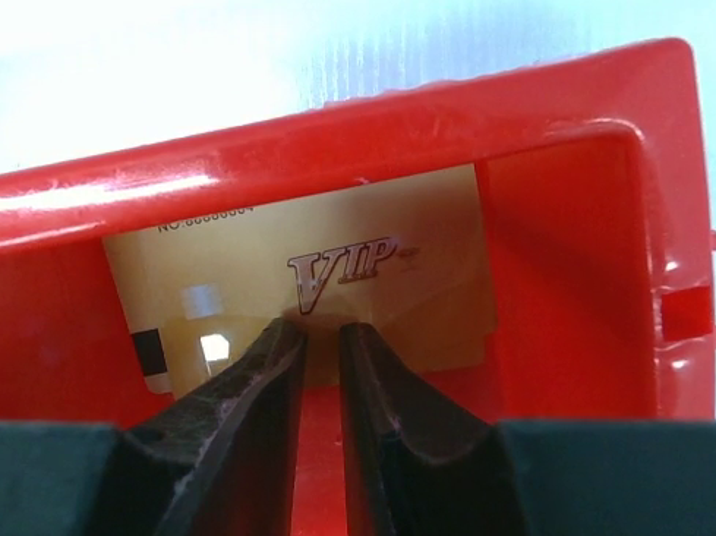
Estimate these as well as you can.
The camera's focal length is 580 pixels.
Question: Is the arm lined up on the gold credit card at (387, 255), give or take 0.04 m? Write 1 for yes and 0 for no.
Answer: 1

